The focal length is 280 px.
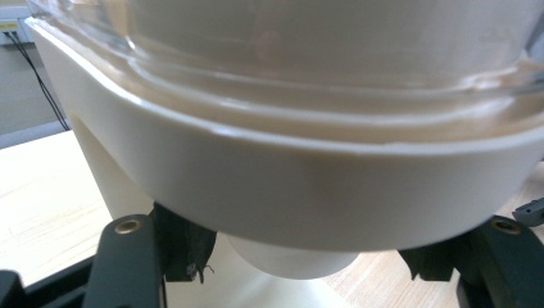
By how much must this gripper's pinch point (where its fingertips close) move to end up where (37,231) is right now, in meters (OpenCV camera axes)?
(-0.227, 0.064, 0.142)

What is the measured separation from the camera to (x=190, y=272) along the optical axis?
0.244 ft

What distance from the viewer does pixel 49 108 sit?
139.3 cm

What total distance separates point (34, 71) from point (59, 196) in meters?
1.407

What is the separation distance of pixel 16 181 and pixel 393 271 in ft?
1.324

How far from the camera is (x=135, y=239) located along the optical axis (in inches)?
2.45

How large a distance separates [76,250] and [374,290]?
0.249 metres

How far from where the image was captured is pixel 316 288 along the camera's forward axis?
8.06 inches

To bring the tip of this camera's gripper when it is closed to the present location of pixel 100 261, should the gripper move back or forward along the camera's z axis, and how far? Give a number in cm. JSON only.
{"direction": "back", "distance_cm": 5.7}

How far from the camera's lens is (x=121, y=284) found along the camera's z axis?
0.052 m

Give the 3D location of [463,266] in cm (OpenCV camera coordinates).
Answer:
(4.7, 2.8, 6.8)

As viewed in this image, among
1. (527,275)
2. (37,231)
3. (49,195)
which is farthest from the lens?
(49,195)

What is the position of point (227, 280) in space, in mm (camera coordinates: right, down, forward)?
(-33, 94, 206)

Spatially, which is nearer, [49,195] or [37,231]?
[37,231]

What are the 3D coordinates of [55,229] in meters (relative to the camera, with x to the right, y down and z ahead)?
(-0.202, 0.070, 0.258)

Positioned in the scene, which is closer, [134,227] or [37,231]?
[134,227]

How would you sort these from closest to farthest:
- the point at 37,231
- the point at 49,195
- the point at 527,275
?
the point at 527,275 → the point at 37,231 → the point at 49,195

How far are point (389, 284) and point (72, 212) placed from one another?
298 millimetres

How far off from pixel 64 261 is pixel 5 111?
148.6cm

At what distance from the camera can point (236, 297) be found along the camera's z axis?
19.6 cm

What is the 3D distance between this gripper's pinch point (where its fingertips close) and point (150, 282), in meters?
0.071

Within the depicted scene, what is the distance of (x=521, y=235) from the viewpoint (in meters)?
0.062

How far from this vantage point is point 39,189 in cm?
30.3

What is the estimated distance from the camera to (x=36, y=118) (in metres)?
1.363

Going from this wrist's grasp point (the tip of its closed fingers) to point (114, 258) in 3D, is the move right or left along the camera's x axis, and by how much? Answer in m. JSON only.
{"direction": "left", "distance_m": 0.042}

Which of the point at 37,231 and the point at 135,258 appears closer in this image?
the point at 135,258

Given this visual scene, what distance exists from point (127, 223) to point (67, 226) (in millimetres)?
255
